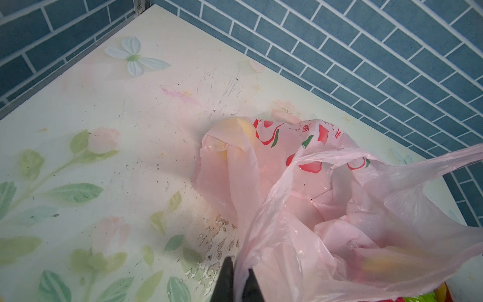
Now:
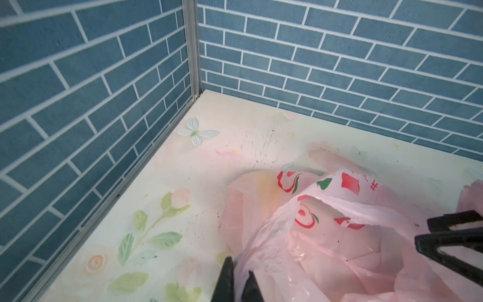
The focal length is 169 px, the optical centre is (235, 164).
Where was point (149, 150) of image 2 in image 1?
[57, 70]
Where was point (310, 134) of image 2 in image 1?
[275, 92]
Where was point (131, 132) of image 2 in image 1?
[13, 24]
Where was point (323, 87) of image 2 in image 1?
[296, 41]
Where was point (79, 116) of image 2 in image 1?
out of view
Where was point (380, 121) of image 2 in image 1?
[339, 93]
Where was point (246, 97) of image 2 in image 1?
[209, 31]
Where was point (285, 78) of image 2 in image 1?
[258, 16]
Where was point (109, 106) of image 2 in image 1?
out of view
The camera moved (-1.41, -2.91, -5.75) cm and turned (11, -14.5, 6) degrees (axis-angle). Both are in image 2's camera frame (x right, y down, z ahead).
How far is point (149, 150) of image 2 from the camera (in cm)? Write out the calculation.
Match in image 1: (57, 70)
Lens distortion: small
Without the rotation = (57, 70) rotated by (-11, 14.5, -6) degrees = (132, 134)
Shift in x = 132 − 149 = -17 px
Pixels from centre = 132 − 235 = -103 px
Depth = (focal length × move right − pixels from centre × move ahead) / shift = (169 × (-1.41) − (-103) × (-5.75)) / (-17) = (-238.29 − 592.25) / (-17) = -830.54 / (-17) = 48.9 cm
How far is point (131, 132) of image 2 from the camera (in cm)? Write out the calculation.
Match in image 1: (13, 24)
Lens distortion: small, but non-square pixels can throw off triangulation
Depth by eye ≈ 40.9 cm
